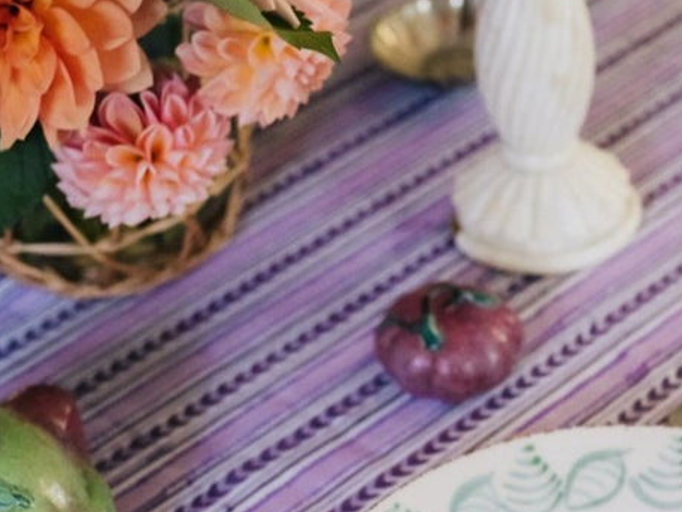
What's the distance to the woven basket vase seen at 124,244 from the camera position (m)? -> 1.205 m
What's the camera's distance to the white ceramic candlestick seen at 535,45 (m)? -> 1.187 m
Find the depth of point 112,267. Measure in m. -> 1.225 m
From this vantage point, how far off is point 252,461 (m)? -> 1.149 m
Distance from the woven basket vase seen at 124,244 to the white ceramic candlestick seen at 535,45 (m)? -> 0.201 m
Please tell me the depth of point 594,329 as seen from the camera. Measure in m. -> 1.185 m
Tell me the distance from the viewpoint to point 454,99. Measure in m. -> 1.359 m
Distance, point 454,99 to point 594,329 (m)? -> 0.206 m
